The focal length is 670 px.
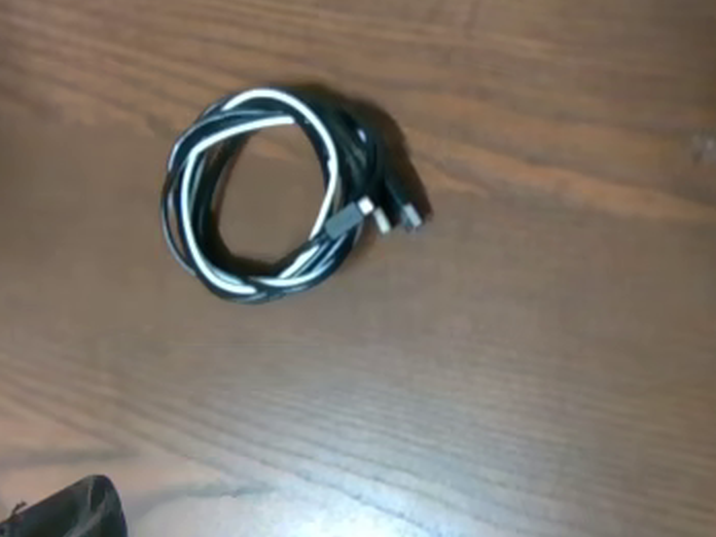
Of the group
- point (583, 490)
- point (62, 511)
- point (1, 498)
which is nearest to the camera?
point (62, 511)

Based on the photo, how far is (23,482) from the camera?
0.412 metres

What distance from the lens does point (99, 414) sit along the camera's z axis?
403 millimetres

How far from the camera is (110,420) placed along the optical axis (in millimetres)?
401

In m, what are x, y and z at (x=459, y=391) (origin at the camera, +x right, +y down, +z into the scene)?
(0.054, 0.065, 0.343)

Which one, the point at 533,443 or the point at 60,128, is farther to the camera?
the point at 60,128

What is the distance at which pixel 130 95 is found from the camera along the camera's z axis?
424 mm

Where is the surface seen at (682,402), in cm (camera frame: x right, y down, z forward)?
(16.0, 6.6, 31.0)

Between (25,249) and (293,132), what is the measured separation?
18.1cm

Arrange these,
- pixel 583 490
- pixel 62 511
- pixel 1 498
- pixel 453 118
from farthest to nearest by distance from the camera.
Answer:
pixel 1 498, pixel 453 118, pixel 583 490, pixel 62 511

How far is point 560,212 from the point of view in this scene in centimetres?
33.9

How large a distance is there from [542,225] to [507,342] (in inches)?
2.52

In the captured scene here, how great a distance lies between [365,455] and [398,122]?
18.2 cm

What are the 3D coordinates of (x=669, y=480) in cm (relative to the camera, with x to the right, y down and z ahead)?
(15.3, 10.4, 30.7)

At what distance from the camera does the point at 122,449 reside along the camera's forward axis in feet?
1.300

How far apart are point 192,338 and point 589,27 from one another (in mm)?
277

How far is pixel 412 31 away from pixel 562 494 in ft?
0.858

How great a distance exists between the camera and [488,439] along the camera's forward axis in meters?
0.336

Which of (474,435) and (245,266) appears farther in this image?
(245,266)

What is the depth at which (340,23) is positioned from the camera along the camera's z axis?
1.278ft

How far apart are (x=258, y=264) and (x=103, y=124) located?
13.4 centimetres

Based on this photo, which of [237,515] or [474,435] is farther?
[237,515]

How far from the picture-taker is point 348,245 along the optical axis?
34.7 cm
